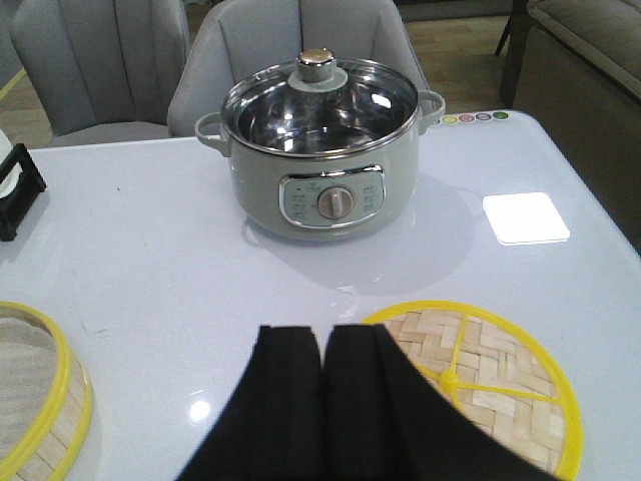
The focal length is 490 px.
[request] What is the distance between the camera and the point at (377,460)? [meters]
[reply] 0.08 meters
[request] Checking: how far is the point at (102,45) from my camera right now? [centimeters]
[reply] 138 centimeters
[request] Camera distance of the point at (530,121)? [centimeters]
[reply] 80 centimeters
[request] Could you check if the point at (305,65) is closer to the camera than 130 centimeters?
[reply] Yes
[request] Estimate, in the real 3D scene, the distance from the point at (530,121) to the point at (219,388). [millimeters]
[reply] 635 millimeters
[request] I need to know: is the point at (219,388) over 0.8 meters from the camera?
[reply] No
